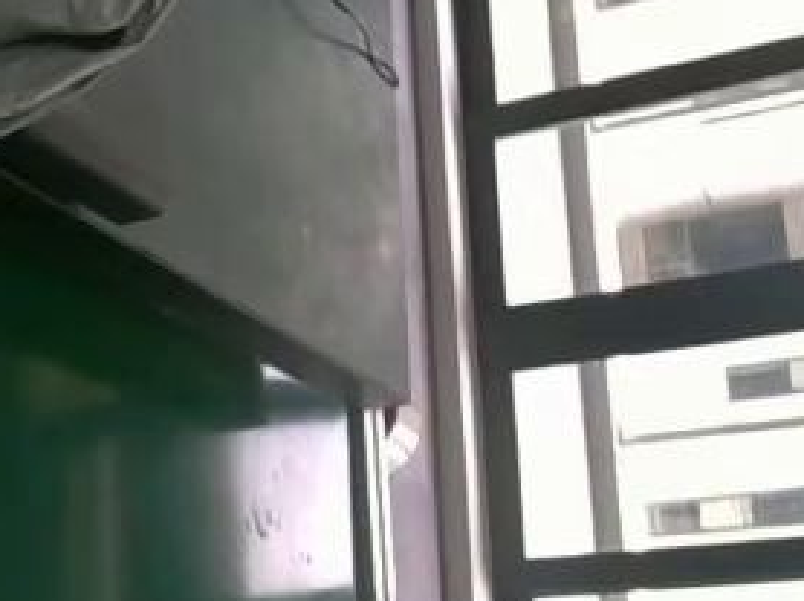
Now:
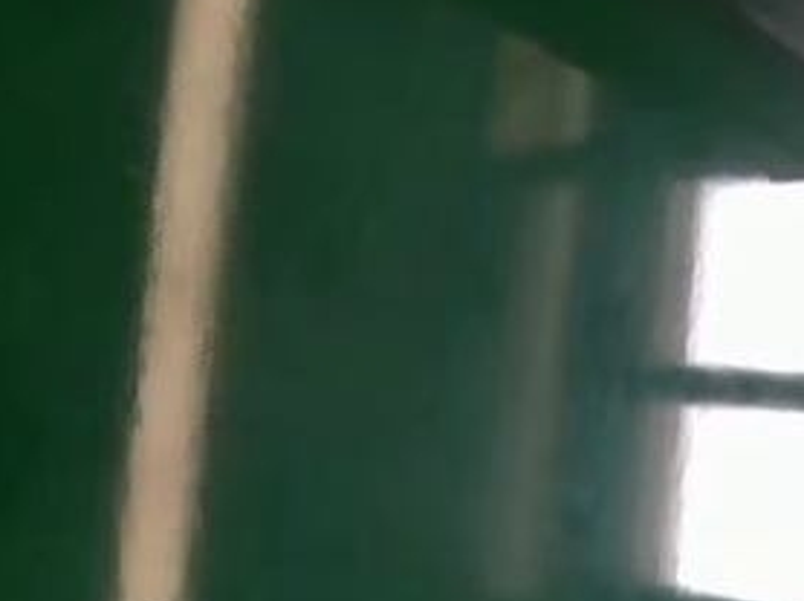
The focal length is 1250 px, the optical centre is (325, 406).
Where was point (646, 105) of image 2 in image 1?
[75, 390]
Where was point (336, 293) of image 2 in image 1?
out of view
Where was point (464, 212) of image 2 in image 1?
out of view
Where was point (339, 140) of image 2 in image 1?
out of view
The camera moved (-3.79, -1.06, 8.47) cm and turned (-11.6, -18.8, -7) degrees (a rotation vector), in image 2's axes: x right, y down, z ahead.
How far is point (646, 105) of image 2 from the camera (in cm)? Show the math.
In image 1: (75, 390)
Lens distortion: small
Corrected for the turn = (75, 390) rotated by (11.6, 18.8, 7) degrees = (508, 127)
Disparity in x = 508 - 646 = -138 px
Pixels from centre = 508 - 325 = 183 px
Depth = (focal length × move right - pixels from centre × move ahead) / disparity = (1250 × (-3.79) - 183 × 8.47) / (-138) = (-4737.5 - 1550.01) / (-138) = -6287.51 / (-138) = 45.6 cm
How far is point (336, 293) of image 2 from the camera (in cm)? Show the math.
In image 1: out of view, so can't triangulate
Estimated depth ≈ 34.5 cm
